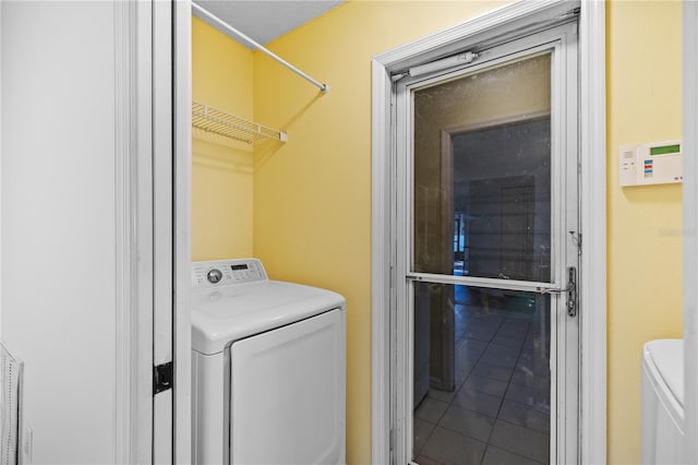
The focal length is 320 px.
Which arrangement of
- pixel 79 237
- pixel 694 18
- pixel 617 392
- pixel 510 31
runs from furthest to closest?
pixel 510 31 → pixel 617 392 → pixel 79 237 → pixel 694 18

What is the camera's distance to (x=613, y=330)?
1087mm

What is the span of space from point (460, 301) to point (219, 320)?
1049 mm

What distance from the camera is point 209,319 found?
3.73 feet

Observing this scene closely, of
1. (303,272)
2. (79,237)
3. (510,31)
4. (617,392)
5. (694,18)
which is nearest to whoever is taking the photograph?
(694,18)

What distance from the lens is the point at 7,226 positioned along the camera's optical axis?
1.30 m

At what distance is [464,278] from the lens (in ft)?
4.88

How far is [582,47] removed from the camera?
1.14 metres

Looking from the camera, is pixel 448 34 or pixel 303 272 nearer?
pixel 448 34

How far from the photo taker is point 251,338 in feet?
3.64

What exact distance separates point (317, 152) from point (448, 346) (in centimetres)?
123

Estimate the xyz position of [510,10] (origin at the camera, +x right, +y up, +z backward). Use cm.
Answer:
(63, 86, -126)

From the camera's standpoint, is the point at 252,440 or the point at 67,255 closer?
the point at 67,255

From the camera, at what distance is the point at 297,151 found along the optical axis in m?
1.92

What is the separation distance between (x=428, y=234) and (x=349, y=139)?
64 centimetres

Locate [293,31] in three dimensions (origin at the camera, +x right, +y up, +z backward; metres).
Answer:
(-0.33, 1.21, -1.95)

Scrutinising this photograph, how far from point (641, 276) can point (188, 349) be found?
1367mm

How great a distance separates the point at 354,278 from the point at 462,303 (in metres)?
0.54

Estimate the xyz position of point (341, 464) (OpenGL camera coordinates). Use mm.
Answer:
(-34, -1114, -1556)

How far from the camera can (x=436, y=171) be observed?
5.16ft

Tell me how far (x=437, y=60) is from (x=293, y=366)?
1.50m

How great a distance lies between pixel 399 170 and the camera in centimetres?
167

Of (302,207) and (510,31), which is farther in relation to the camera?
(302,207)
